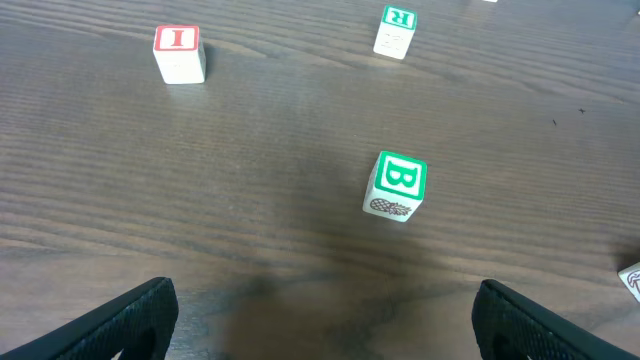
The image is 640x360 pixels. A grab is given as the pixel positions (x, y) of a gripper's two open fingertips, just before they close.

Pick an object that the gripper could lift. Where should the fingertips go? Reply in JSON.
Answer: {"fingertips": [[351, 183], [428, 204]]}

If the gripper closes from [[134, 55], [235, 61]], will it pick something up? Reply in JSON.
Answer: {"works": true}

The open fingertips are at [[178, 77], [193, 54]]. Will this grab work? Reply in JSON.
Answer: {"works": false, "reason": "too_narrow"}

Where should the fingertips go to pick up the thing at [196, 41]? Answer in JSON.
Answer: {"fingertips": [[148, 65], [219, 63]]}

